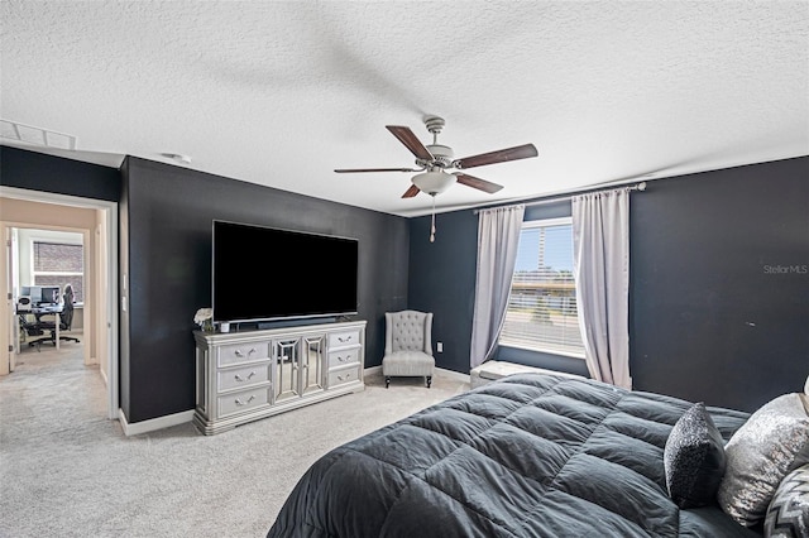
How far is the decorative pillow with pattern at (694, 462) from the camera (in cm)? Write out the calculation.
Edge pixels: (693, 404), (701, 507)
Real size ≈ 36.0 cm
Size in pixels = √((701 − 693)² + (507 − 404)²) = 103 px
Focal length ≈ 360 px
Distance = focal length × real size ÷ size in pixels = 360 × 36.0 ÷ 103 = 125.8 cm
